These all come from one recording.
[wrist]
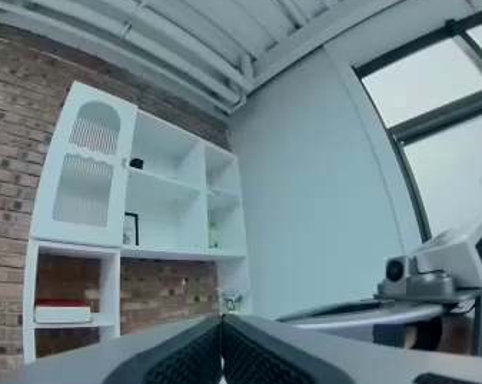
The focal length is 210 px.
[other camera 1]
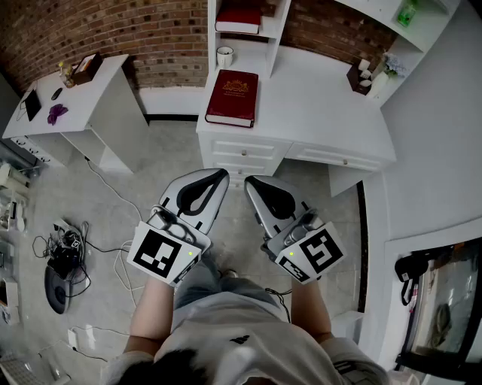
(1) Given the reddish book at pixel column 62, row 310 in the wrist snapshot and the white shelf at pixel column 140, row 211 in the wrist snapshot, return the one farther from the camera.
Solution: The white shelf.
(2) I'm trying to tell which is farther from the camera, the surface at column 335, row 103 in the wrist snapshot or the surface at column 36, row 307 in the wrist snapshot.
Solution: The surface at column 335, row 103 in the wrist snapshot.
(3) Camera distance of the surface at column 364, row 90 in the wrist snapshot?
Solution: 128.1 centimetres.
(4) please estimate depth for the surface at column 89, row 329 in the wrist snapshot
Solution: 68.0 centimetres.
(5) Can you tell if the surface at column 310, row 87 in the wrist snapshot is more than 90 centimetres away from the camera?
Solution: Yes.
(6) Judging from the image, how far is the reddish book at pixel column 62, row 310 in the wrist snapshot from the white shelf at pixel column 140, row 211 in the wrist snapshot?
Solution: 62.0 centimetres.
